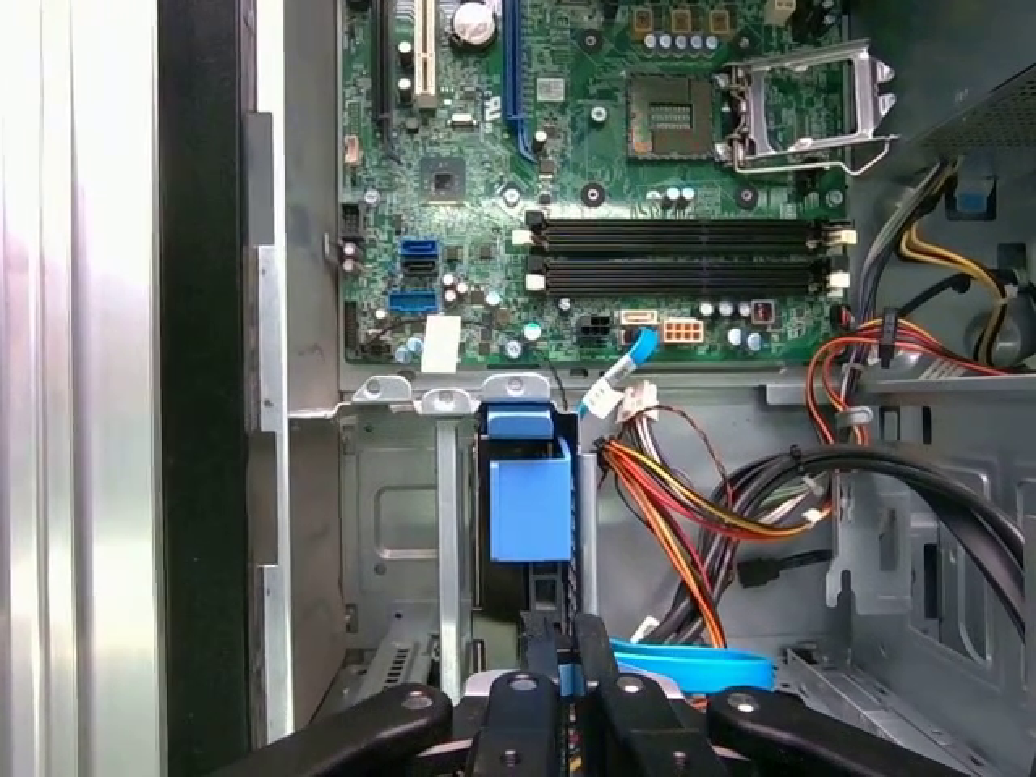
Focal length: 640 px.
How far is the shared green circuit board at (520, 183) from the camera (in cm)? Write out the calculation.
True size ~ 24.0 cm
Endpoints: (342, 183), (844, 183)
Size in the image = 844 - 342 = 502 px
Depth = focal length * true size / size in the image = 640 * 24.0 / 502 = 30.6 cm
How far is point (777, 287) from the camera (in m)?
0.302
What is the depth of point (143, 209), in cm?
31.6
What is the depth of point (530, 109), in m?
0.304
